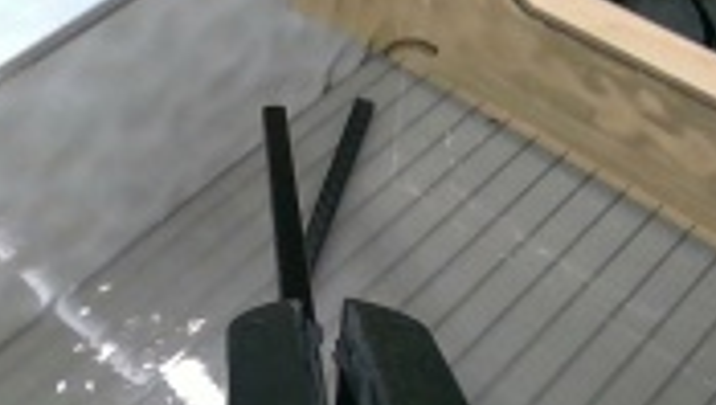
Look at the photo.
Query: What distance is the spot at (x=656, y=255) from the camera at?
Result: 24.8 cm
Query: What's the camera depth reading for the spot at (x=358, y=173)?
Result: 26.3 cm
Query: What's the distance to the spot at (x=79, y=206) from the camera position?
Result: 22.2 cm
Query: Next: the spot at (x=566, y=222) or the spot at (x=165, y=22), which is closer to the camera?
Result: the spot at (x=165, y=22)
Query: Report the depth value at the spot at (x=517, y=321).
Result: 23.3 cm
